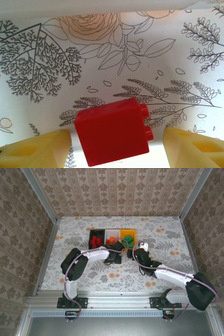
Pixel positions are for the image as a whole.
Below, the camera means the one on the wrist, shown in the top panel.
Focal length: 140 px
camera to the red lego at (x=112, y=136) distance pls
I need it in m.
0.077 m
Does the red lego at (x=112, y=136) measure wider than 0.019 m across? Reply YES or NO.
YES
